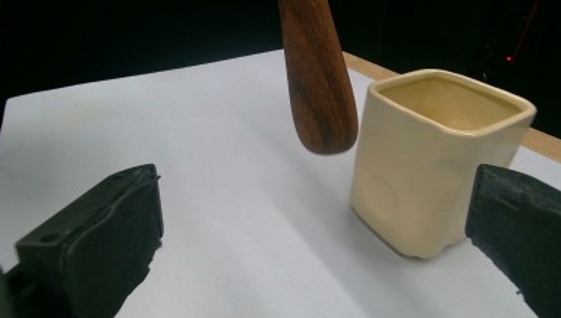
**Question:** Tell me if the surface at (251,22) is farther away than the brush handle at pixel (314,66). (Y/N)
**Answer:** Y

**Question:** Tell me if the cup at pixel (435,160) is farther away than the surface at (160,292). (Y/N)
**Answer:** N

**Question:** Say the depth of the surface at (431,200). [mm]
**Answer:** Its depth is about 191 millimeters.

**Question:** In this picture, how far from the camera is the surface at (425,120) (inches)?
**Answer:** The surface at (425,120) sits about 6.8 inches away.

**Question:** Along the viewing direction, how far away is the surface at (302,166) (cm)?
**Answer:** The depth is 32.3 centimeters.

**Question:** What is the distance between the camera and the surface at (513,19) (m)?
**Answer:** Maybe 1.494 meters.

